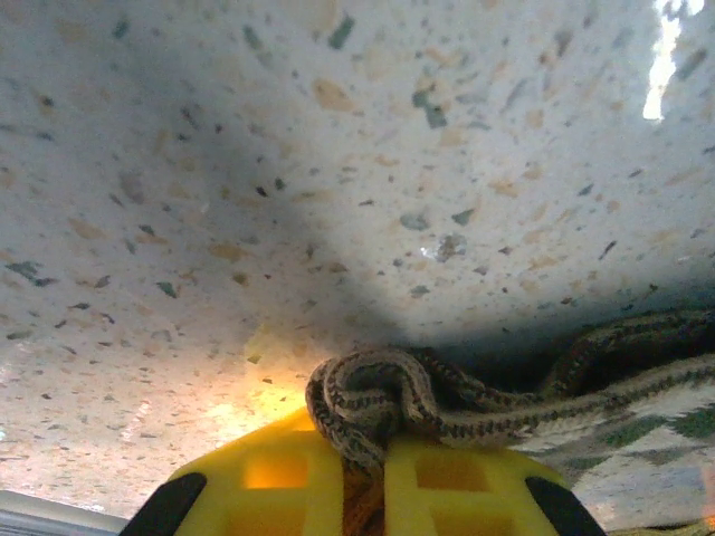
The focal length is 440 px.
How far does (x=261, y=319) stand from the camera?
7.0 centimetres

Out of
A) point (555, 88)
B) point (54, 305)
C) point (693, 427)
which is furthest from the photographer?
point (693, 427)

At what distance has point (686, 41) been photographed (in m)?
0.041

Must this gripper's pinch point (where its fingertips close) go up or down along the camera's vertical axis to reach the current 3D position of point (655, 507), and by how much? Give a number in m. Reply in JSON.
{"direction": "down", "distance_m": 0.080}

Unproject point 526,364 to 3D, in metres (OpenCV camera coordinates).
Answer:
(0.034, 0.020, 0.087)

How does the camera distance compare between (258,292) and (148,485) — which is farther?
(148,485)

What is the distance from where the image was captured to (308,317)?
71 mm

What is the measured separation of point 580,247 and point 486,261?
0.044 ft

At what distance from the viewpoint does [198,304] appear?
6.6cm

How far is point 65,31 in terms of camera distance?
0.121 ft

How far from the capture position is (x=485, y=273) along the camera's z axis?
0.213 ft

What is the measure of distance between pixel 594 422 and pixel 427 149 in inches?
2.16

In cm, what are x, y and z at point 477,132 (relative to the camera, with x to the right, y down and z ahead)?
(1.3, -1.5, 4.7)

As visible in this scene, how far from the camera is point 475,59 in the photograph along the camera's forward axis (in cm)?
4.1

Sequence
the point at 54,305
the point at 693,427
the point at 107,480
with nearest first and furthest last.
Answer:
the point at 54,305 → the point at 693,427 → the point at 107,480

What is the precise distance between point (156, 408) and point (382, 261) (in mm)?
63

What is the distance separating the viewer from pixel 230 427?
10.2 cm

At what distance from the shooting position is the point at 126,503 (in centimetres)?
14.3

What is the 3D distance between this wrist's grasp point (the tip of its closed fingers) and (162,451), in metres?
0.056

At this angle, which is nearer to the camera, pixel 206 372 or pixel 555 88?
pixel 555 88

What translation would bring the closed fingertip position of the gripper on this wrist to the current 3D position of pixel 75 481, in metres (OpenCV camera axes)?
(-0.083, 0.028, 0.031)

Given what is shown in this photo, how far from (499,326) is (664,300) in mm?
28

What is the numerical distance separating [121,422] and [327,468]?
2.30 inches

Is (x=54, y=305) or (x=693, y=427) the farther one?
(x=693, y=427)

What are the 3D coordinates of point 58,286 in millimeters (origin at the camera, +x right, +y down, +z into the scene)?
(-42, 3, 61)

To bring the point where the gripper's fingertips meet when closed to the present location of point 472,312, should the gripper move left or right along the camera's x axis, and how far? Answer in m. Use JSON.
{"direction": "right", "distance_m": 0.018}
